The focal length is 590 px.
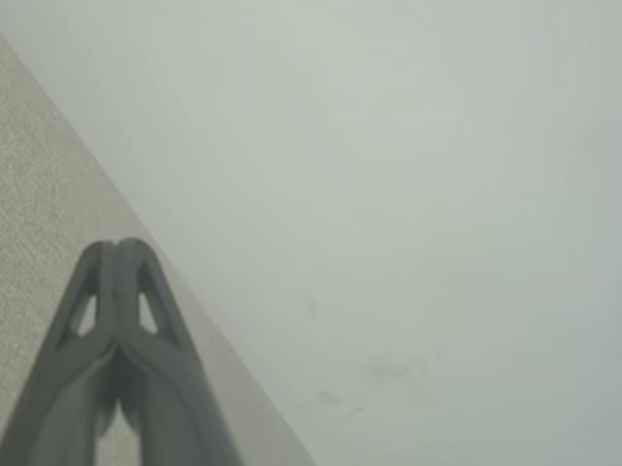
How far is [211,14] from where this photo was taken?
21.65 inches

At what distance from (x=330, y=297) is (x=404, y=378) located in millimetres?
216

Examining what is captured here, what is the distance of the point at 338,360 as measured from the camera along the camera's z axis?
89.8 cm

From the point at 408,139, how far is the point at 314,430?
53.6 centimetres

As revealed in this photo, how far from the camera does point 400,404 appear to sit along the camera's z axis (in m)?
0.99

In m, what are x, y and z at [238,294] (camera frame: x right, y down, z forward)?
(-0.093, 0.080, 0.781)

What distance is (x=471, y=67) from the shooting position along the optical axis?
25.53 inches

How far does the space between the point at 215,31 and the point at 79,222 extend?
30.2 cm

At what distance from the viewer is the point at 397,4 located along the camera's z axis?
1.933 feet

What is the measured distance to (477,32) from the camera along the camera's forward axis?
62.6 cm

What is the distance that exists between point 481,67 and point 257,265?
0.33 metres

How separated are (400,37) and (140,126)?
0.895 feet

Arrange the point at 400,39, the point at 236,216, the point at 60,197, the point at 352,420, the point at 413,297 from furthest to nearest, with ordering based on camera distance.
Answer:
the point at 352,420 → the point at 413,297 → the point at 236,216 → the point at 400,39 → the point at 60,197

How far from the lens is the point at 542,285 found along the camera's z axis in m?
0.87

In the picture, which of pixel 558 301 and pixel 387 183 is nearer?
pixel 387 183

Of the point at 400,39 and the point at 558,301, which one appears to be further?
the point at 558,301

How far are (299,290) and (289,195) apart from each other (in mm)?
156

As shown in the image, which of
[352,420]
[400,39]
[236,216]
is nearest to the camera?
[400,39]

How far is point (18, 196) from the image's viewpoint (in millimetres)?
274

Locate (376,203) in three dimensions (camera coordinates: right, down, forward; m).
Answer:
(0.074, -0.036, 0.734)

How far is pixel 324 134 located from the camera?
2.165 feet

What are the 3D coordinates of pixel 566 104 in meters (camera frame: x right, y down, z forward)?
(0.262, -0.138, 0.702)
